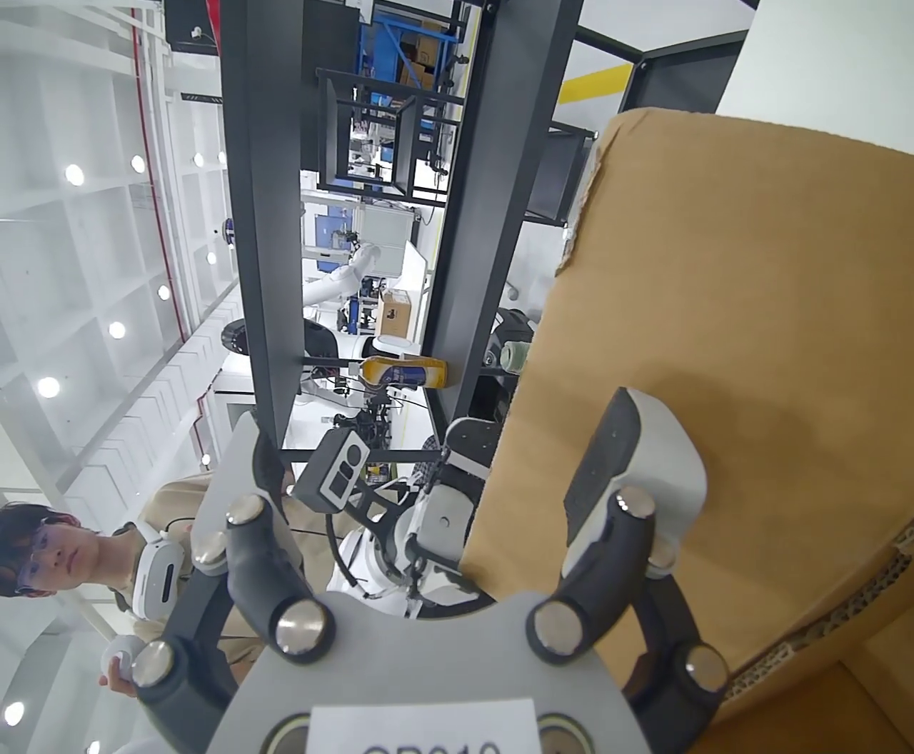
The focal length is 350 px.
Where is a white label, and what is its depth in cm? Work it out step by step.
Pixel: (471, 726)
Opposite edges: (309, 726), (537, 726)
Apparent span = 537 - 309 = 228 px
Actual span: about 3.2 cm
Distance from the camera = focal length * actual span / apparent span = 350 * 3.2 / 228 = 4.9 cm
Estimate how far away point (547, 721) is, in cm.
4.9
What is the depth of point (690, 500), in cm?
7.6
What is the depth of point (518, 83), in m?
0.420
